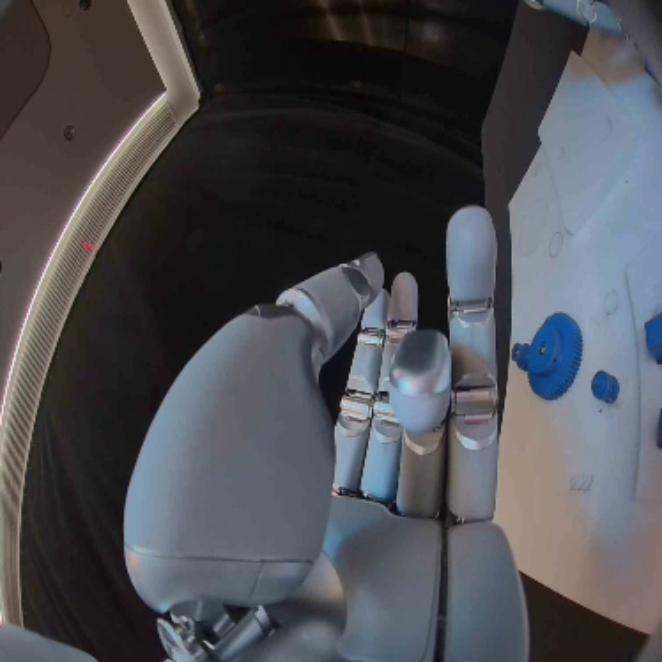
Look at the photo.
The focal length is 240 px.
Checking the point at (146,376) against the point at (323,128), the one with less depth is the point at (146,376).
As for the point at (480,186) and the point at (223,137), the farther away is the point at (223,137).
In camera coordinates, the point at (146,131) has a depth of 1191 millimetres.
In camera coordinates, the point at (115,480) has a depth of 575 millimetres.
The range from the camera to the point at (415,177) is 768 millimetres.
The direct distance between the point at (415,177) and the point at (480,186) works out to 249 millimetres.
